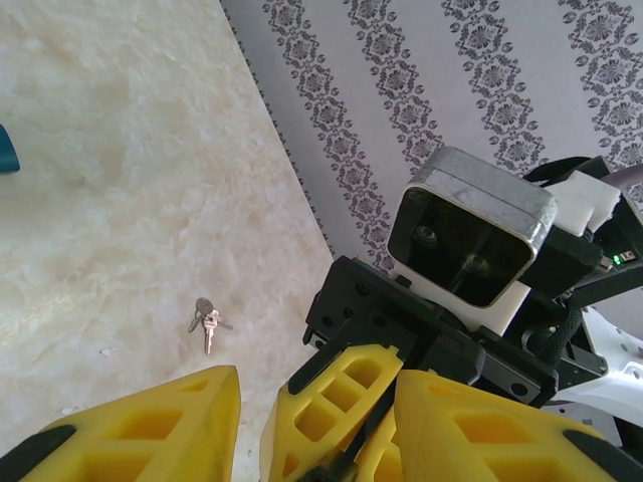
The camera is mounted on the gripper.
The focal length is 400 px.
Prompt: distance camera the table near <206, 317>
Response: Roughly 0.431 metres.

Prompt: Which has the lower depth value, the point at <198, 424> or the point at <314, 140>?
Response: The point at <198, 424>, it seems.

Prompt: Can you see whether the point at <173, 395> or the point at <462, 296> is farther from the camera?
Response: The point at <462, 296> lies farther out.

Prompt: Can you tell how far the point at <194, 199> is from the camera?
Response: That's 0.472 metres.

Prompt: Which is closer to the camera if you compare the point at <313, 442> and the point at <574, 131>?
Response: Going with the point at <313, 442>.

